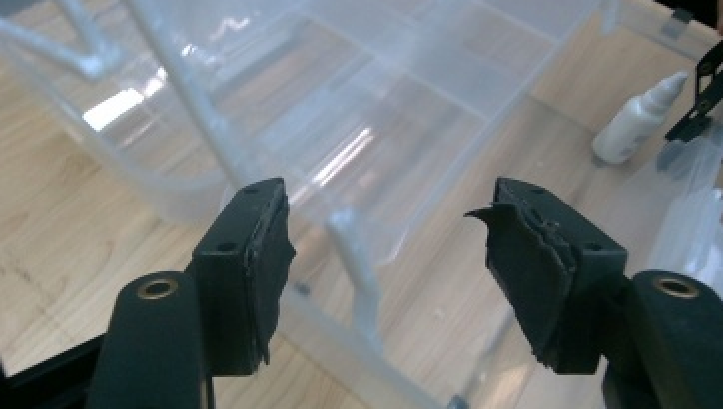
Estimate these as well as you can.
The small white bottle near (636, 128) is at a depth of 332 mm.
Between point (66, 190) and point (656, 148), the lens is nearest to point (66, 190).
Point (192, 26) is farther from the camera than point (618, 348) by 324 mm.
